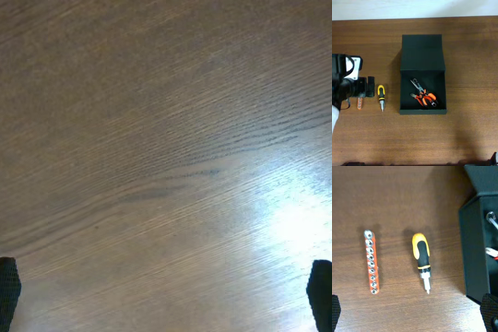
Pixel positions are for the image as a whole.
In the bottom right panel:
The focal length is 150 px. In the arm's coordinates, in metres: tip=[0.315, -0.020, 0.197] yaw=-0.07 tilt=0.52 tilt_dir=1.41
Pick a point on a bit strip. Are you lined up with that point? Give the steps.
Bit strip: pixel (371, 262)
Where the gripper would land: (404, 272)
Error right in the image ≈ -0.063 m
Error up in the image ≈ 0.022 m
Image right, in the arm's axes = (cos(yaw), sin(yaw)) = (cos(-0.07), sin(-0.07)) = (0.998, -0.070)
Image up, in the arm's axes = (-sin(yaw), cos(yaw)) = (0.070, 0.998)
Move = error right * image right + error up * image up = -0.063 * (0.998, -0.070) + 0.022 * (0.070, 0.998) = (-0.061, 0.026) m
Goal = tip + move = (0.315, -0.020) + (-0.061, 0.026) = (0.254, 0.006) m
Distance to move = sqrt((-0.061)^2 + 0.026^2) = 0.066 m
Lined up (within 0.02 m)? 0.066 >= 0.02, so no
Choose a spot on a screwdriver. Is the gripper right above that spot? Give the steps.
Screwdriver: pixel (421, 260)
Where the gripper would land: (404, 272)
Error right in the image ≈ 0.031 m
Error up in the image ≈ 0.026 m
Image right, in the arm's axes = (cos(yaw), sin(yaw)) = (cos(-0.07), sin(-0.07)) = (0.998, -0.070)
Image up, in the arm's axes = (-sin(yaw), cos(yaw)) = (0.070, 0.998)
Move = error right * image right + error up * image up = 0.031 * (0.998, -0.070) + 0.026 * (0.070, 0.998) = (0.033, 0.024) m
Goal = tip + move = (0.315, -0.020) + (0.033, 0.024) = (0.348, 0.004) m
Distance to move = sqrt(0.033^2 + 0.024^2) = 0.041 m
Lined up (within 0.02 m)? 0.041 >= 0.02, so no
